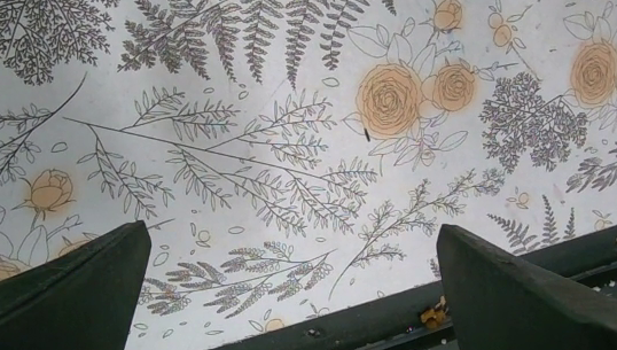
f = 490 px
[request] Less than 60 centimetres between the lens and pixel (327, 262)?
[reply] yes
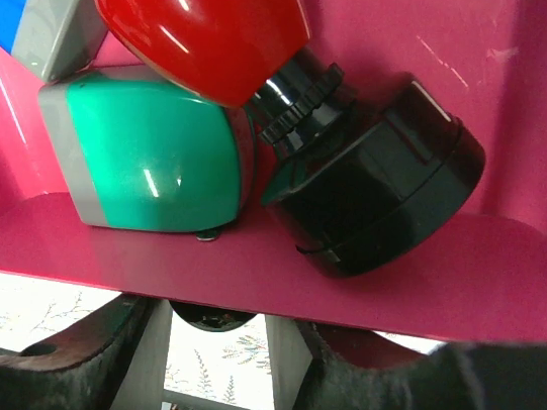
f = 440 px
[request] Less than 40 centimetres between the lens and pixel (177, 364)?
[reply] yes
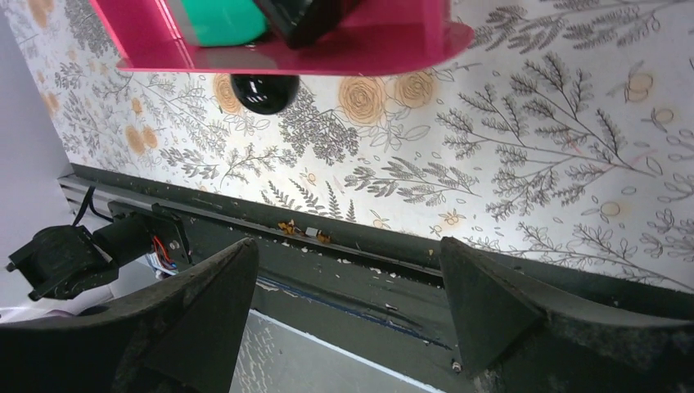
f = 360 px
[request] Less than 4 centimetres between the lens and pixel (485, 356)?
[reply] no
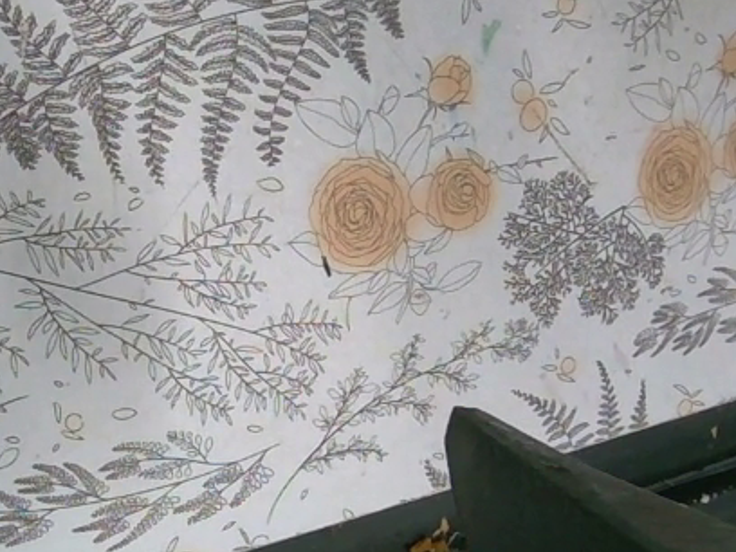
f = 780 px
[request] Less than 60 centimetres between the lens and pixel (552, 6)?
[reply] yes
